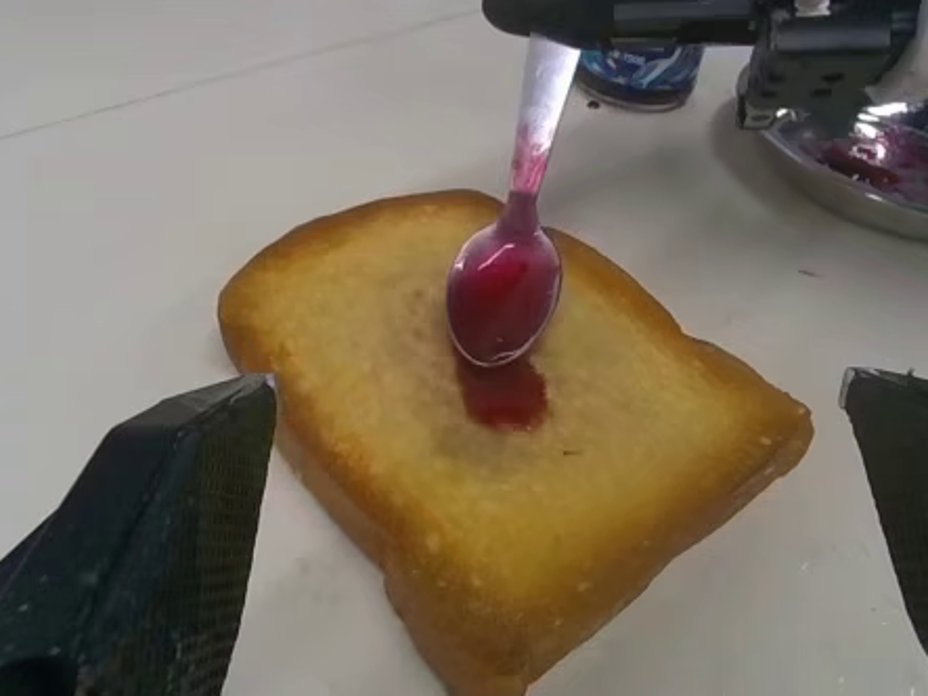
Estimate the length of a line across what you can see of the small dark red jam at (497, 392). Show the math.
True size ≈ 2.0 cm
Edge pixels: (461, 392), (545, 392)
Apparent size = 545 - 461 = 84 px
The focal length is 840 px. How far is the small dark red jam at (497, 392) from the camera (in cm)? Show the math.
Distance from the camera = focal length × true size / apparent size = 840 × 2.0 / 84 = 20.0 cm
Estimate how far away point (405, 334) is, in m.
0.212
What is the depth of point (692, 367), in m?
0.213
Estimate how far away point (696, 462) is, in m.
0.192
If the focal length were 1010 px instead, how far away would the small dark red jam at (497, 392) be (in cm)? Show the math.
Distance from the camera = focal length × true size / apparent size = 1010 × 2.0 / 84 = 24.0 cm
